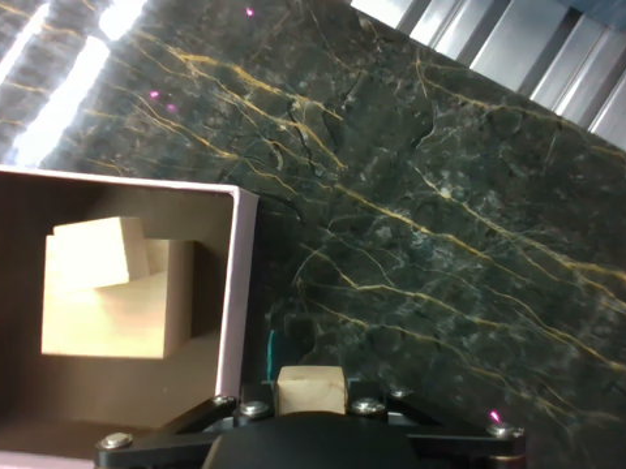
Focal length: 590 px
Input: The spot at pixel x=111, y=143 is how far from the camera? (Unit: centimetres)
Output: Approximately 35.3 centimetres
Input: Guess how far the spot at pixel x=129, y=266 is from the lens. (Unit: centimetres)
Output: Approximately 26.5 centimetres
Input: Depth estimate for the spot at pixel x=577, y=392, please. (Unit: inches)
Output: Approximately 13.5 inches
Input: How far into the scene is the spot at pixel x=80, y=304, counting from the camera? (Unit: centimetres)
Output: Approximately 29.0 centimetres
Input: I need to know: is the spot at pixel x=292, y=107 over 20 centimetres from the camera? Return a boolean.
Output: True
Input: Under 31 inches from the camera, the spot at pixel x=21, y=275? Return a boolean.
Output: True
